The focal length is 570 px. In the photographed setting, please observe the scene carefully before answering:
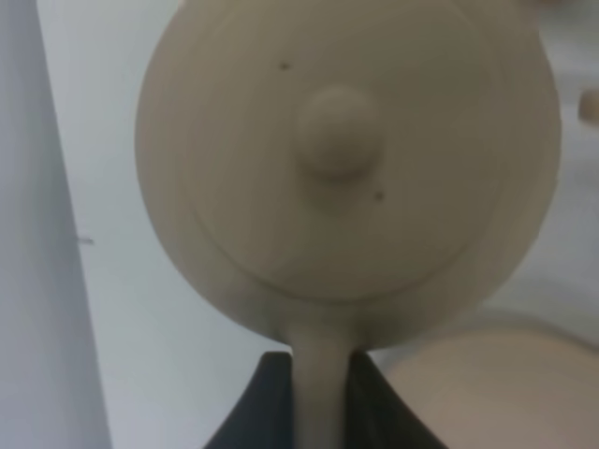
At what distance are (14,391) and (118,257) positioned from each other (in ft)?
0.317

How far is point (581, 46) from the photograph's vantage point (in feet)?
0.679

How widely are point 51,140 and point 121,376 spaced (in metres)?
0.128

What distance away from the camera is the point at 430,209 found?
116 mm

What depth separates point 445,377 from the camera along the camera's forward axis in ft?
0.745

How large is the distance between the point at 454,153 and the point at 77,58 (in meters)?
0.230

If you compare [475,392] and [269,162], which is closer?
[269,162]

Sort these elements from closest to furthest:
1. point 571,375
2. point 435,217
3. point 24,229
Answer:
point 435,217
point 571,375
point 24,229

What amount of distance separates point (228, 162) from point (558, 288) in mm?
157

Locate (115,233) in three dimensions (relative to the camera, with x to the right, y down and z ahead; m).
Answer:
(-0.092, 0.006, 0.288)

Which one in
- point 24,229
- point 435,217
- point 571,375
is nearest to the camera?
point 435,217

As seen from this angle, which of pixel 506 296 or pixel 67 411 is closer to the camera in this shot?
pixel 506 296

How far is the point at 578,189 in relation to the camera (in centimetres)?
21.3

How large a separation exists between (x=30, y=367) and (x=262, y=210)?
0.244m

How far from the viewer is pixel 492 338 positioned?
225mm

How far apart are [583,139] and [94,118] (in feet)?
0.718

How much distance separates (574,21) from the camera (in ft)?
0.678

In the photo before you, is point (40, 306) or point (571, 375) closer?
point (571, 375)

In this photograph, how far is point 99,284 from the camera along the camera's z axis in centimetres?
29.6

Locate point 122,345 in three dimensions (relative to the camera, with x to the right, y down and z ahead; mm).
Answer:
(-91, 64, 297)

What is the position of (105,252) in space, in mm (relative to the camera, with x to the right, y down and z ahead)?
(-98, 15, 292)

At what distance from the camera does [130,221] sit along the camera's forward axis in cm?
28.2

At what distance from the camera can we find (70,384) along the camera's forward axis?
1.024ft
